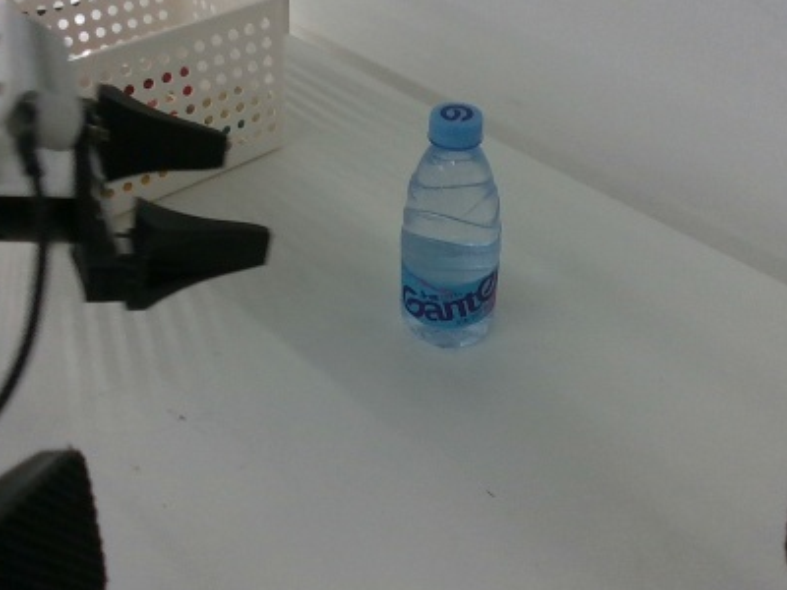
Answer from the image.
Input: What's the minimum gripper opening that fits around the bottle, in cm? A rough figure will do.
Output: 6 centimeters
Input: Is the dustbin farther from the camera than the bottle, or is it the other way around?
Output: the dustbin
